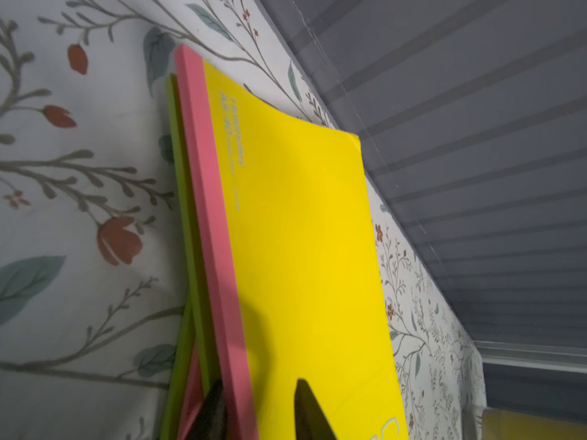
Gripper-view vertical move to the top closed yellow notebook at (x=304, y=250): up
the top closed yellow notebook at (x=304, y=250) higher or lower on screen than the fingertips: higher
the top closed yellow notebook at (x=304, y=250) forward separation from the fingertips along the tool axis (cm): 6
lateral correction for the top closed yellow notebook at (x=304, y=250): right
